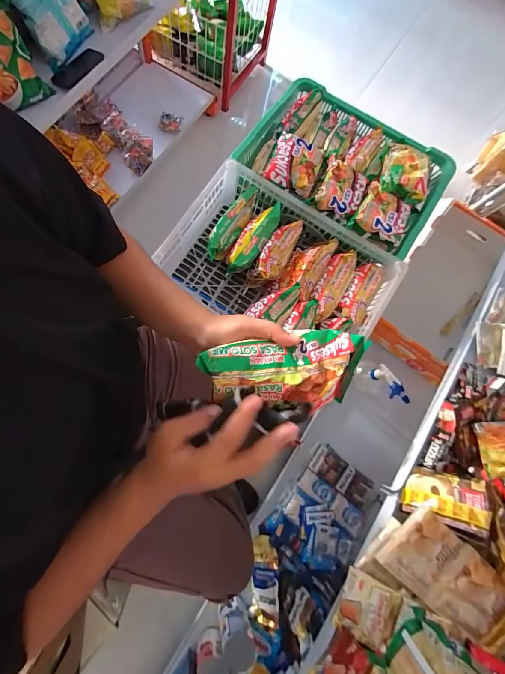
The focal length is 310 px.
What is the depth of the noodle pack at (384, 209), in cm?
66.1
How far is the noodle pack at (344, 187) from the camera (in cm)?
67.2
